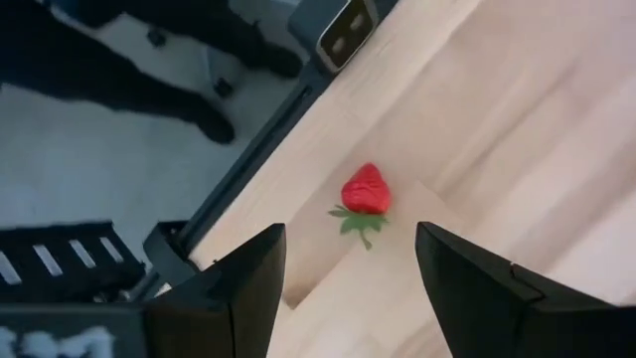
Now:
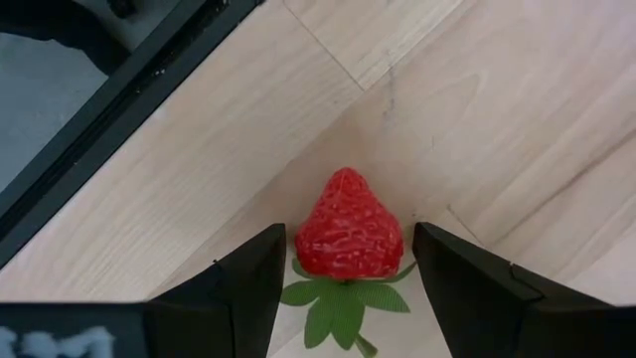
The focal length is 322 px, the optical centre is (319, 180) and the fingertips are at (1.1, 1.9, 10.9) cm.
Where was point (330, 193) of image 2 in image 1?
[359, 172]
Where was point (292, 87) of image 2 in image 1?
[336, 130]
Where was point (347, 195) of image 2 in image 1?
[366, 172]
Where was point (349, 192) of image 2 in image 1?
[367, 171]
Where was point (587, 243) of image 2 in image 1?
[497, 189]
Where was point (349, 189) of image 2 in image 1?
[368, 170]
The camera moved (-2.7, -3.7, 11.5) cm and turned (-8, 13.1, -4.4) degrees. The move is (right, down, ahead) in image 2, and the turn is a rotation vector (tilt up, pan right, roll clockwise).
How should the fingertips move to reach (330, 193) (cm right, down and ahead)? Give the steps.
Same point in image 1: (359, 172)
Lens distortion: small
With the camera's turn undone = (359, 172) rotated by (8, -13.1, 4.4) degrees = (287, 127)
Shift in y = 127 − 193 = -66 px
Pixels from centre = 127 − 180 = -53 px
Depth = (focal length × move down − pixels from centre × move ahead) / shift = (322 × (-3.7) − (-53) × 11.5) / (-66) = (-1191.4 − (-609.5)) / (-66) = -581.9 / (-66) = 8.8 cm
Right of the camera = (x − centre x) × depth / focal length = (330 − 319) × 8.8 / 322 = 0.3 cm
Down from the camera = (y − centre y) × depth / focal length = (193 − 180) × 8.8 / 322 = 0.4 cm
From the fingertips = (right, down, depth) − fingertips = (0.3, 0.4, 8.8) − (1.1, 1.9, 10.9) = (-0.8, -1.5, -2.1) cm
Between the fingers? no
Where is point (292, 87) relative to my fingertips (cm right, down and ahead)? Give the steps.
Same point in image 1: (336, 130)
Lens distortion: small
With the camera's turn undone = (336, 130) rotated by (8, -13.1, 4.4) degrees = (267, 80)
Shift in x = 267 − 292 = -25 px
Pixels from centre = 267 − 319 = -52 px
Depth = (focal length × move right − pixels from centre × move ahead) / shift = (322 × (-2.7) − (-52) × 11.5) / (-25) = (-869.4 − (-598)) / (-25) = -271.4 / (-25) = 10.9 cm
Right of the camera = (x − centre x) × depth / focal length = (292 − 319) × 10.9 / 322 = -0.9 cm
Down from the camera = (y − centre y) × depth / focal length = (87 − 180) × 10.9 / 322 = -3.1 cm
From the fingertips = (right, down, depth) − fingertips = (-0.9, -3.1, 10.9) − (1.1, 1.9, 10.9) = (-2.0, -5.0, 0.0) cm
Between the fingers? no
